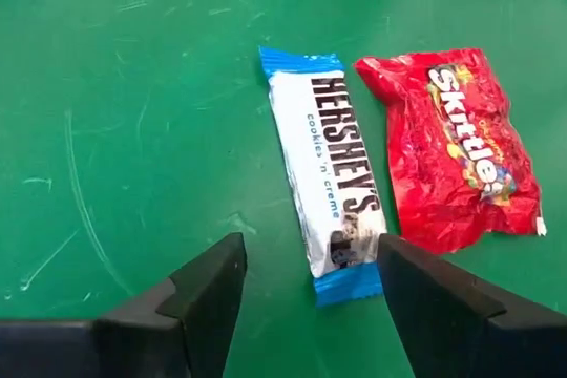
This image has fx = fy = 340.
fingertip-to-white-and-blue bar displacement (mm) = 5 to the right, 22 up and 12 forward
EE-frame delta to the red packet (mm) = 53 to the right, 28 up and 27 forward
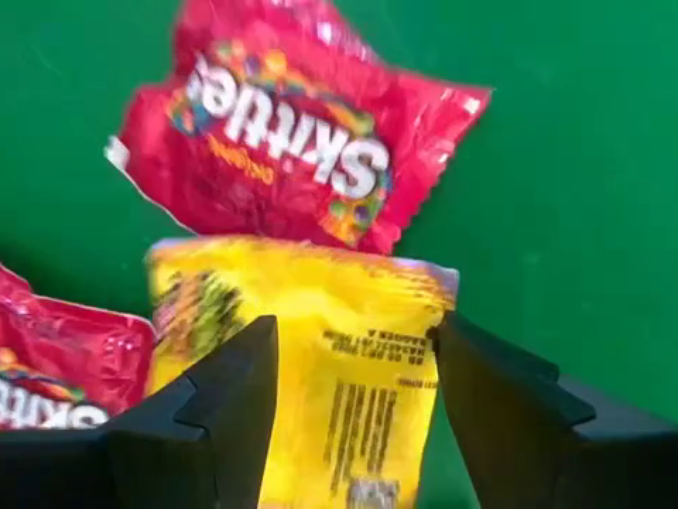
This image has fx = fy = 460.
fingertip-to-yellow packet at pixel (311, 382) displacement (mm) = 12 to the left, 13 down and 1 back
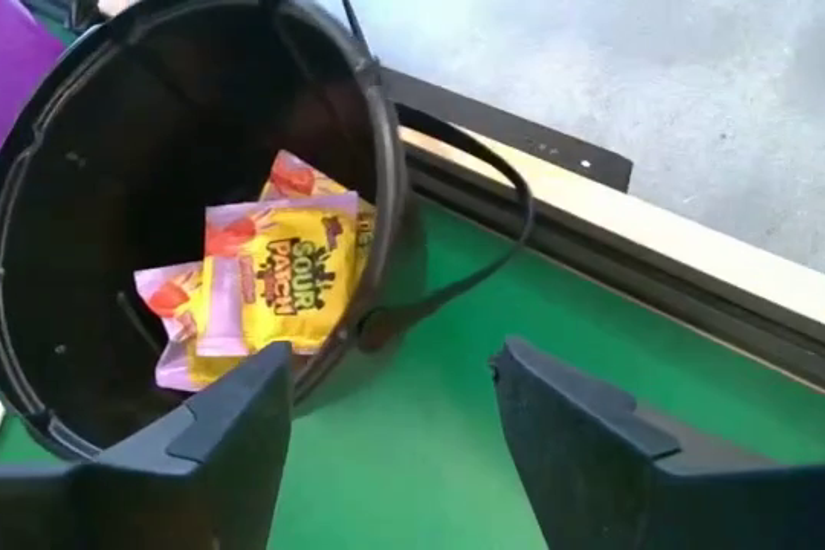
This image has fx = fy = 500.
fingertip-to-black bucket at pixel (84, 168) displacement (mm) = 136 to the left, 22 up and 136 forward
